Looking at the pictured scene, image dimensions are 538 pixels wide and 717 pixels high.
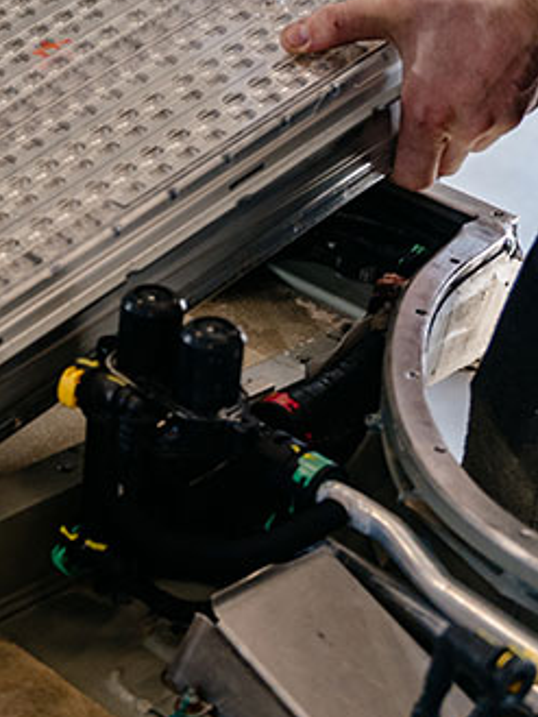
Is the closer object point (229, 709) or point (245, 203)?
point (229, 709)

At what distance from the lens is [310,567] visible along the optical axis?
92 centimetres

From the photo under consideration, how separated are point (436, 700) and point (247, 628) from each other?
0.14 meters

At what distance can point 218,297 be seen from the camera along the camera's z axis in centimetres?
135

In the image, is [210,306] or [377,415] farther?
[210,306]

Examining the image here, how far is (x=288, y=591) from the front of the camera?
903 millimetres

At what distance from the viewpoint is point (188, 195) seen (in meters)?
1.03

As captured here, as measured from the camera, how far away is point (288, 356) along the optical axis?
1.21 meters

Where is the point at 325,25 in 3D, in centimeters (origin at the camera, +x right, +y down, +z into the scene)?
(4, -23, 112)

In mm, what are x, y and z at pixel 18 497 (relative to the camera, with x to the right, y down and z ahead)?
(-147, 81, 978)

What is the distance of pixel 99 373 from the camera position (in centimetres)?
94

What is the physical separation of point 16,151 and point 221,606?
1.19 feet

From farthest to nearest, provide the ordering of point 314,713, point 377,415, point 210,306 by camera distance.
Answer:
point 210,306 > point 377,415 > point 314,713

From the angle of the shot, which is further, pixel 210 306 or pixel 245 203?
pixel 210 306

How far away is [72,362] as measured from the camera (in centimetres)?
100

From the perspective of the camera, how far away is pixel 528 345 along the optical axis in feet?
3.53

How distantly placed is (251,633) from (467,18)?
1.49 ft

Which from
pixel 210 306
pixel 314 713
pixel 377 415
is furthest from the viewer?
pixel 210 306

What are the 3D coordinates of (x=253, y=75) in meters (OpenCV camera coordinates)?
(-0.01, -0.20, 1.12)

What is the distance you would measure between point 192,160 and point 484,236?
26 cm

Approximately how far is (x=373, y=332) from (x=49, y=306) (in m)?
0.25

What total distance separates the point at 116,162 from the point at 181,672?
33 centimetres

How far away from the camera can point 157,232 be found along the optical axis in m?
1.02
